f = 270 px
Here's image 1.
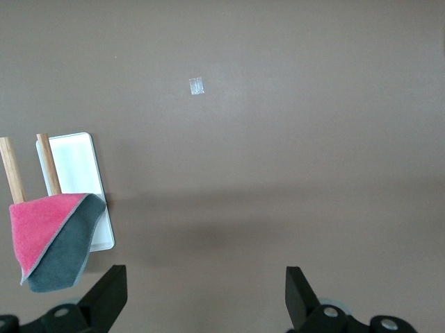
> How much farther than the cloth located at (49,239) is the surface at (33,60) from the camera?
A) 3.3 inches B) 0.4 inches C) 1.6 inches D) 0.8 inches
A
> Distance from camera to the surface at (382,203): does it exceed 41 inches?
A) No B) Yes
A
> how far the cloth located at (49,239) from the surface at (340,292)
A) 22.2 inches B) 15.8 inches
A
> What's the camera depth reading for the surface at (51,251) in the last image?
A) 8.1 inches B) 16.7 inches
B
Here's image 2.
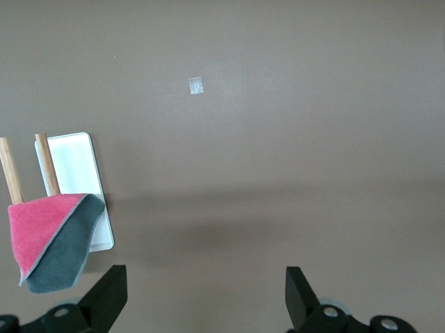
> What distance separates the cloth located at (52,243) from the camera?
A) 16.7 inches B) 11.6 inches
A
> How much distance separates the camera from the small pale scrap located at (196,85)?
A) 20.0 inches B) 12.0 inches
A
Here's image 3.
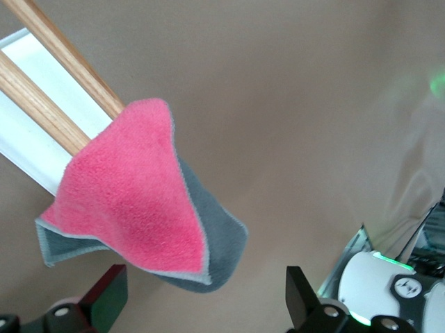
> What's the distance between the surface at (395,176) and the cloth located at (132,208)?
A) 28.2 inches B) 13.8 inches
A
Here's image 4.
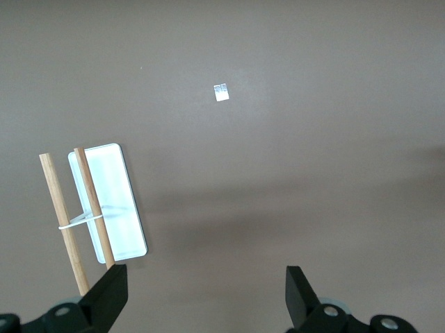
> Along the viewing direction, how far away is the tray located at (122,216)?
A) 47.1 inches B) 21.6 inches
B
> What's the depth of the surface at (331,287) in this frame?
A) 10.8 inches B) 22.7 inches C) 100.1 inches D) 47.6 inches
B
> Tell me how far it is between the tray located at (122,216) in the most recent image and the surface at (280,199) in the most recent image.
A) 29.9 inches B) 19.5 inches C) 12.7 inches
C
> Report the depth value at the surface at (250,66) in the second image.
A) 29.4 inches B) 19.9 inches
B
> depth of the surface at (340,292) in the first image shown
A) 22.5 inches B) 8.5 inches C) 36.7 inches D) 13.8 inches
A
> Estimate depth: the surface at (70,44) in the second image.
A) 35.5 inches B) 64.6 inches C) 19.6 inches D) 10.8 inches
C
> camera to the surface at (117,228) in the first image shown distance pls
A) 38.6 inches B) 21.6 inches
B
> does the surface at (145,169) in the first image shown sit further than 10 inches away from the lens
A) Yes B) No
A
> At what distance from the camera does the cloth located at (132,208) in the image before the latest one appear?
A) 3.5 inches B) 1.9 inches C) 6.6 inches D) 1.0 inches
C
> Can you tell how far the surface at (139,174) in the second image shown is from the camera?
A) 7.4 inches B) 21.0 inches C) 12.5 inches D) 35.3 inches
B
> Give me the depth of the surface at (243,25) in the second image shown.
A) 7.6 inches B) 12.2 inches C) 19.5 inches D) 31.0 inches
C
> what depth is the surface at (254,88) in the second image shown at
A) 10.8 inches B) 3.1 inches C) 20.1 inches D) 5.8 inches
C
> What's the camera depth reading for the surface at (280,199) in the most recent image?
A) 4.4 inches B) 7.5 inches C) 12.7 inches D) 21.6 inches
D
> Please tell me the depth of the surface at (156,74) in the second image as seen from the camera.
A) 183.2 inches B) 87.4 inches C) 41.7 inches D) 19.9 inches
D
